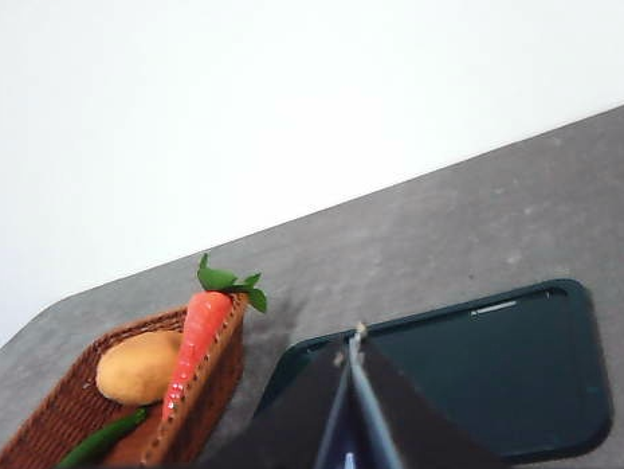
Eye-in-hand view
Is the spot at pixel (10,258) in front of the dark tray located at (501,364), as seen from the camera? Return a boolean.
False
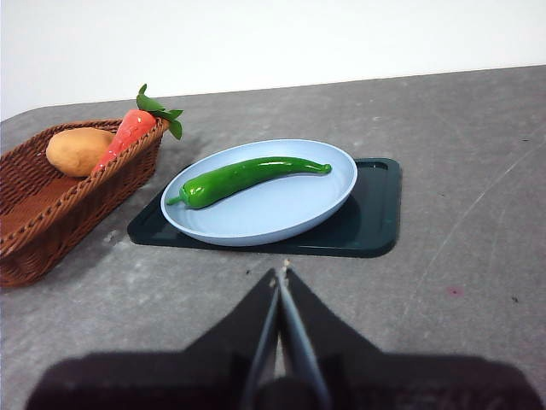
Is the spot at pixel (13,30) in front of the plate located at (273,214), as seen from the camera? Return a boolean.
False
